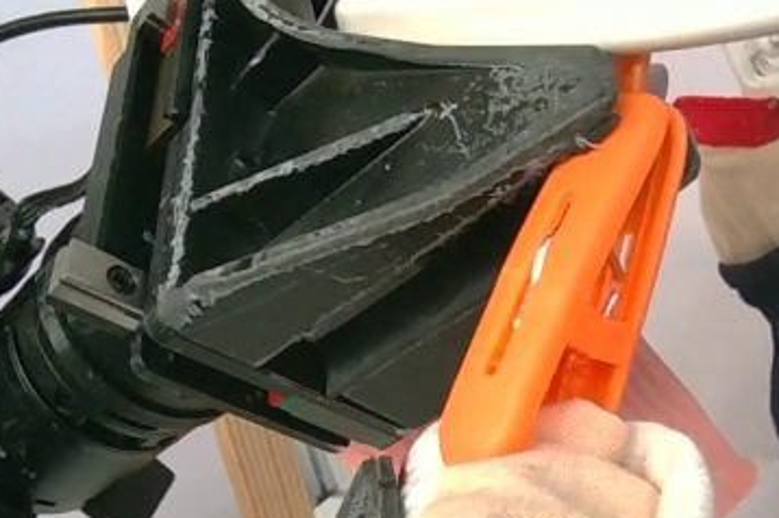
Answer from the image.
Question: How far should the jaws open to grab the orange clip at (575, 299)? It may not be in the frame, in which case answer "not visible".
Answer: 21 mm.

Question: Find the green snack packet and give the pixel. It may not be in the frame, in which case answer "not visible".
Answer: not visible

